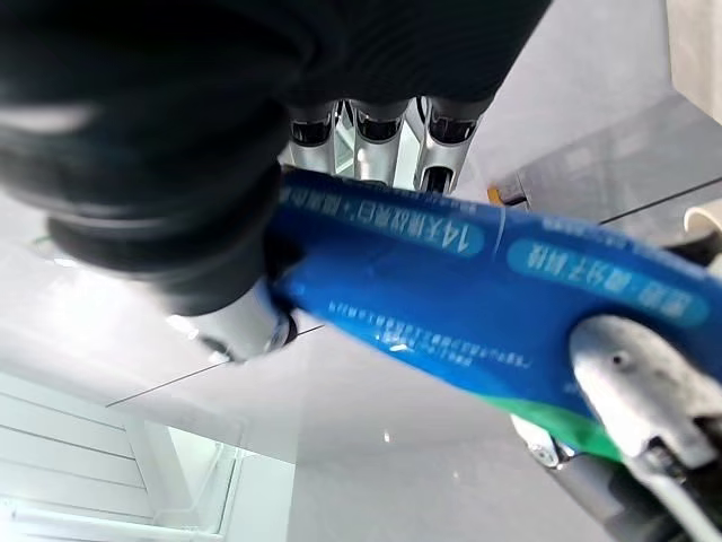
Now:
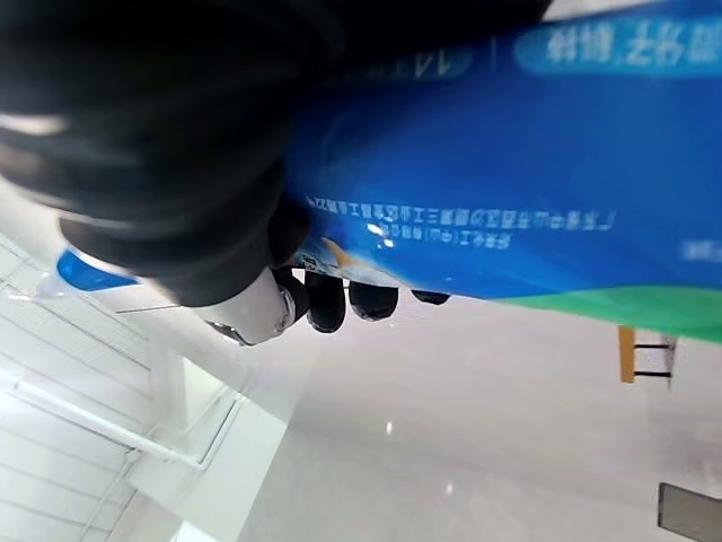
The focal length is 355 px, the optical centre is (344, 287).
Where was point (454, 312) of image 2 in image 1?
hidden
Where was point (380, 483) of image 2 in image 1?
[396, 485]
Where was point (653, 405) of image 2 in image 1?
hidden
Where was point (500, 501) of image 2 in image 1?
[498, 461]
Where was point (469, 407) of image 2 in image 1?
[452, 388]
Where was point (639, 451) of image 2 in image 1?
hidden
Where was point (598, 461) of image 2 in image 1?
hidden
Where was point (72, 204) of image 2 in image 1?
on the gripper
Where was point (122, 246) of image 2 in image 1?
on the gripper
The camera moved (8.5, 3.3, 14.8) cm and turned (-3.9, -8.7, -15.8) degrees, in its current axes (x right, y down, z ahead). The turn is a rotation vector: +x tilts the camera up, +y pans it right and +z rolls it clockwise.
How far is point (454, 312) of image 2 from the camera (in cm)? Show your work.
Match in image 1: hidden, so can't triangulate
Depth ≈ 66.8 cm
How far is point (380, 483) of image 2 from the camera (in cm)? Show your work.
Match in image 1: (396, 485)
Lens distortion: small
With the camera's turn undone = (396, 485) rotated by (3.9, 8.7, 15.8) degrees = (396, 472)
Shift in x = 396 - 380 = 16 px
Pixels from centre = 396 - 344 = 52 px
Depth = (focal length · move right - pixels from centre · move ahead) / shift = (355 · 8.5 - 52 · 14.8) / 16 = (3017.5 - 769.6) / 16 = 2247.9 / 16 = 140.5 cm
